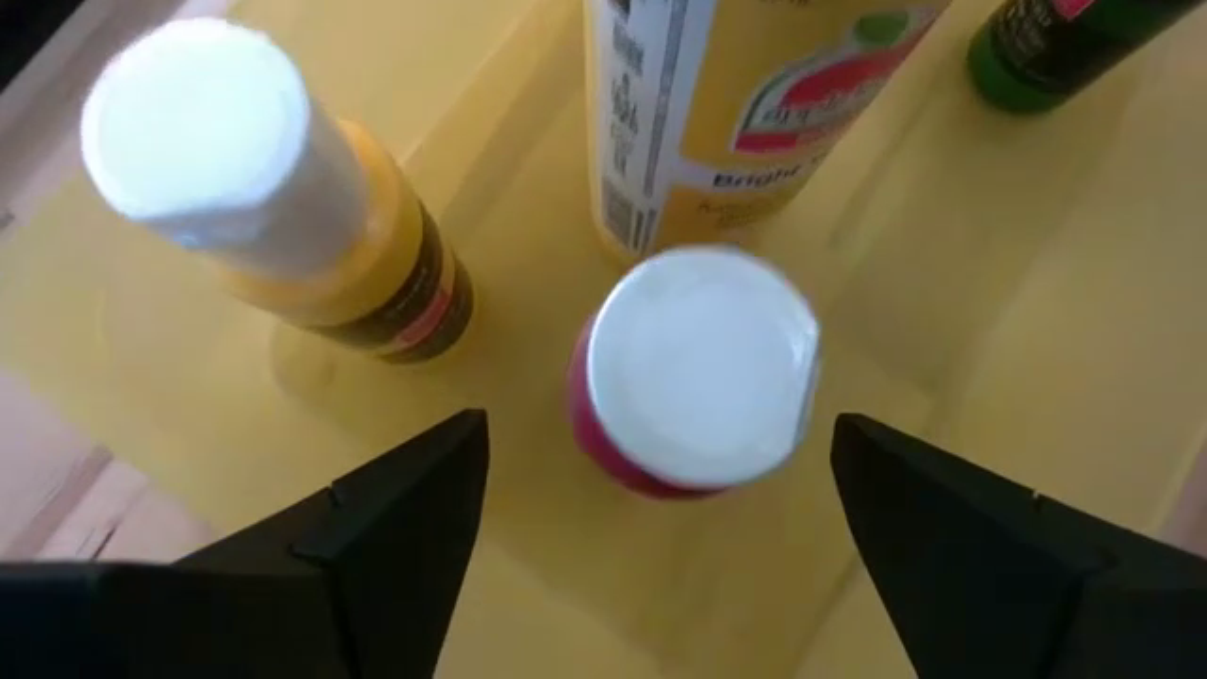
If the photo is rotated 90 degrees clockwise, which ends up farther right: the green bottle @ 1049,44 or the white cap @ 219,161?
the green bottle
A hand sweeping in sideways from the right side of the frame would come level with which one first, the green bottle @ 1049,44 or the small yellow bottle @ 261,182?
the green bottle
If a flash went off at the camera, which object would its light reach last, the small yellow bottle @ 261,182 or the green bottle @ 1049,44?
the green bottle
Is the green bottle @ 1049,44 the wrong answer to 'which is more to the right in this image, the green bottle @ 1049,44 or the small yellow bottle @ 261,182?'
no
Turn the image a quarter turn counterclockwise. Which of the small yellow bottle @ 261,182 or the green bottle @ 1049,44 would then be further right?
the small yellow bottle
